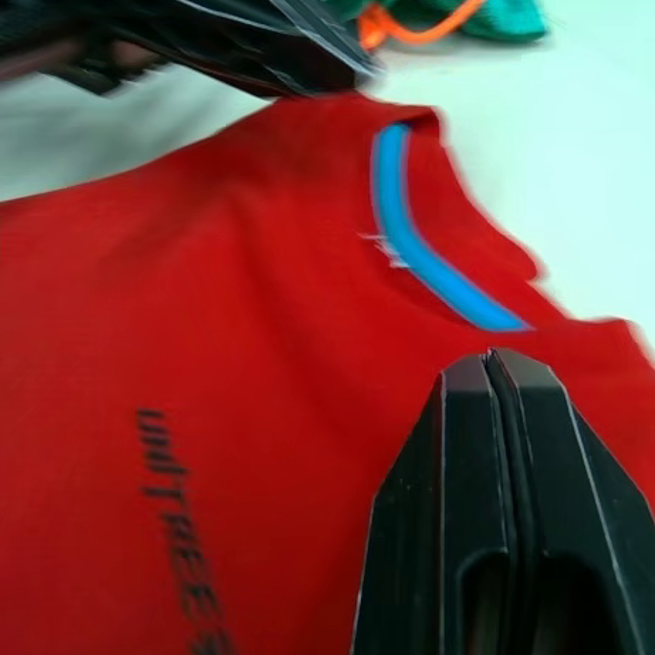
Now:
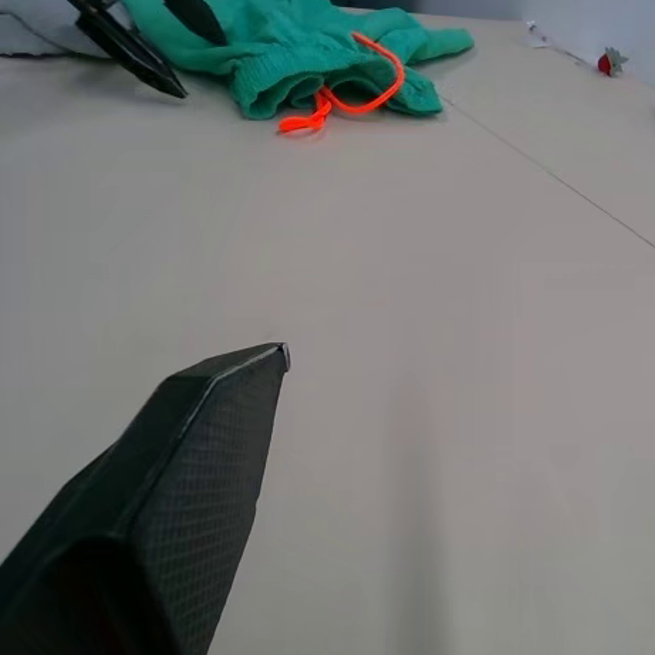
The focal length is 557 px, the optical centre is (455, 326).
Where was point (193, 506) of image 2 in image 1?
on the gripper
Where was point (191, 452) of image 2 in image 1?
on the gripper
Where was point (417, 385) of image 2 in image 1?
out of view
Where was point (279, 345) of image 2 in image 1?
on the gripper
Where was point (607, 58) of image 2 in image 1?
out of view
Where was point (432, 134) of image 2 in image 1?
[533, 69]
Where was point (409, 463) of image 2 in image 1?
out of view
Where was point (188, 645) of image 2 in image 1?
on the gripper
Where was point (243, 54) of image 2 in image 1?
out of view
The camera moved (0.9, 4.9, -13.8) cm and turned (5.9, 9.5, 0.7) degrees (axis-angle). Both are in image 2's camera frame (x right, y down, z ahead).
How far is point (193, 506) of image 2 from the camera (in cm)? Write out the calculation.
Same point in image 1: it moves with the camera, so can't triangulate
Estimated depth ≈ 6.3 cm
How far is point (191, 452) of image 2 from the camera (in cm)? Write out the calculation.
Same point in image 1: it moves with the camera, so can't triangulate
Estimated depth ≈ 6.3 cm
